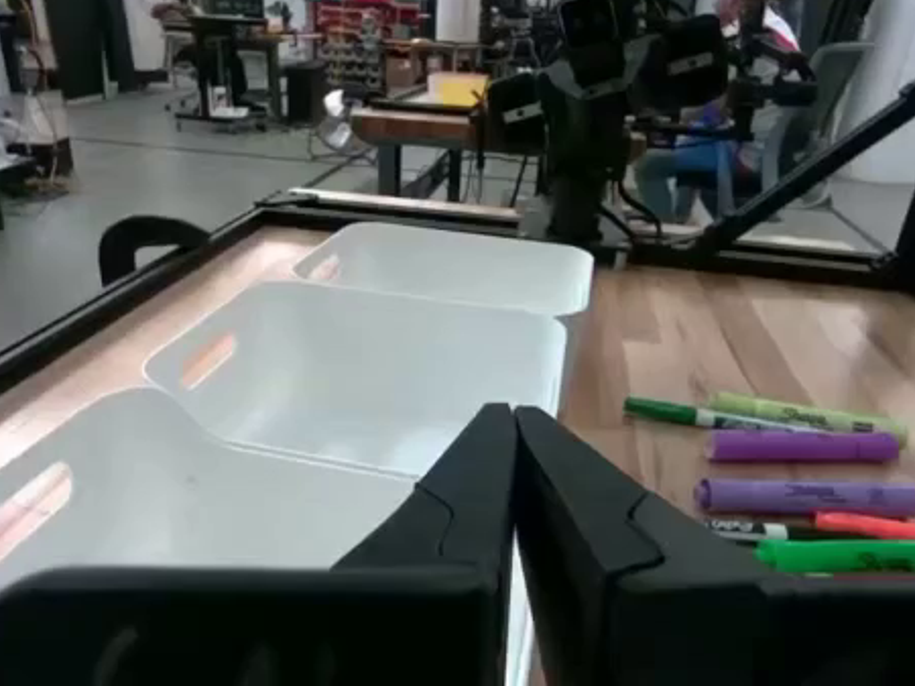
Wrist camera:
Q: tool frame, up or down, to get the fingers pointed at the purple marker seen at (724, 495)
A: down
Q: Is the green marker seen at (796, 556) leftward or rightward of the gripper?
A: right
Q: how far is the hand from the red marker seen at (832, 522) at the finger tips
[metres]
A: approx. 0.307 metres
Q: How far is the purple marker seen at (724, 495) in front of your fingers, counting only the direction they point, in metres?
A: approx. 0.204 metres
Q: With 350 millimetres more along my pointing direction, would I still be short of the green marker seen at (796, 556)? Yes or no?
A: no
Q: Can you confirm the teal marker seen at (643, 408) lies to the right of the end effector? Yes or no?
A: yes
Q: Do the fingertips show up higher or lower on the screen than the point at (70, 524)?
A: higher
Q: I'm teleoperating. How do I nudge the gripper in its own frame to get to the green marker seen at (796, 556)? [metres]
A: 0.148 metres right, 0.156 metres down, 0.160 metres forward
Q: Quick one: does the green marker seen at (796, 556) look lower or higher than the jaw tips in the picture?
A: lower
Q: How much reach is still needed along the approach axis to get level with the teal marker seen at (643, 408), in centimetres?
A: approx. 29.8 centimetres
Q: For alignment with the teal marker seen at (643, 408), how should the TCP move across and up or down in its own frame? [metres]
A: 0.109 metres right, 0.147 metres down
